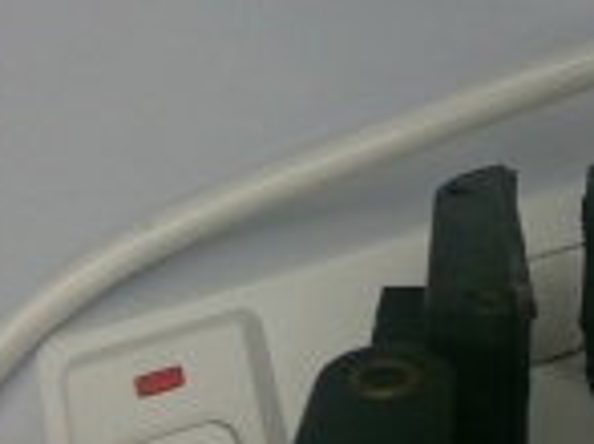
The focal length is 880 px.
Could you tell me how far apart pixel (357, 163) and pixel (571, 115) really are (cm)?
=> 4.0 cm.
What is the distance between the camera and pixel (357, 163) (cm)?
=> 13.9 cm.
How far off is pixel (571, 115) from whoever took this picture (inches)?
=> 5.8 in.
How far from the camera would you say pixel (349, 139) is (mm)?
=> 139 mm.
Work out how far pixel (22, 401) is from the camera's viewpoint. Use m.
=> 0.161 m.
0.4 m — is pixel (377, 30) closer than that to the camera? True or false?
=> True.
